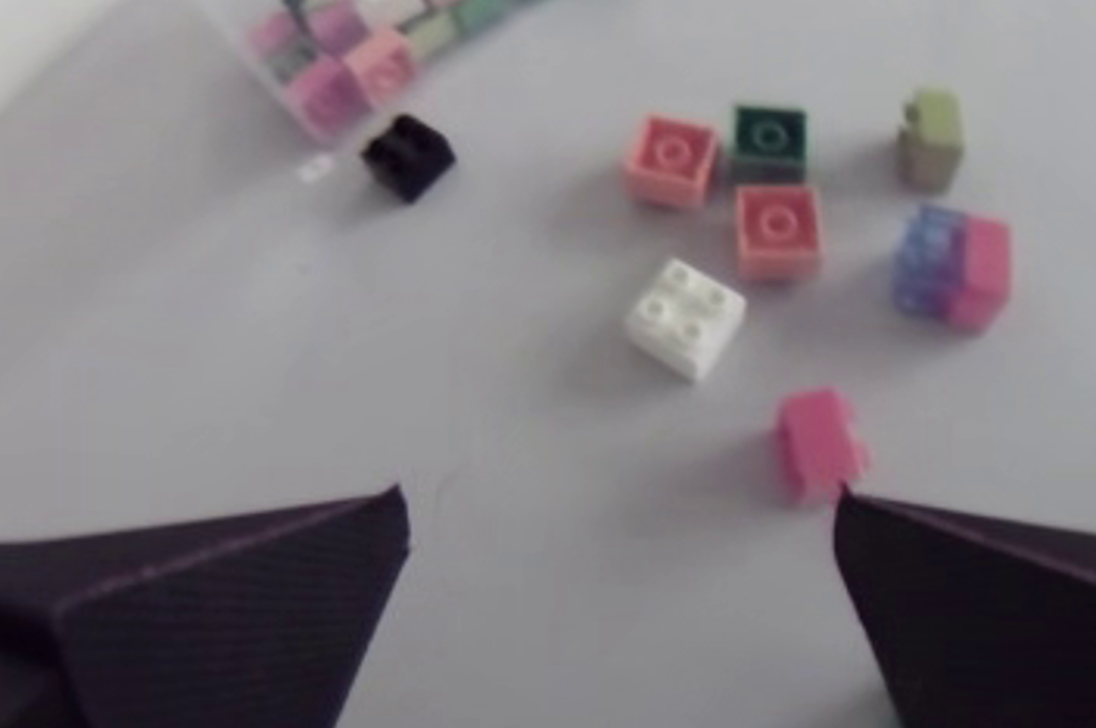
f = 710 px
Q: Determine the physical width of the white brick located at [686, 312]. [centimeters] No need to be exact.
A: 4
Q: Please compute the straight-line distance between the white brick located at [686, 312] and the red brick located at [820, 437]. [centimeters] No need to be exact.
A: 7
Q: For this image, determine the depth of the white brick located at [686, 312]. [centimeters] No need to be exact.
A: 25
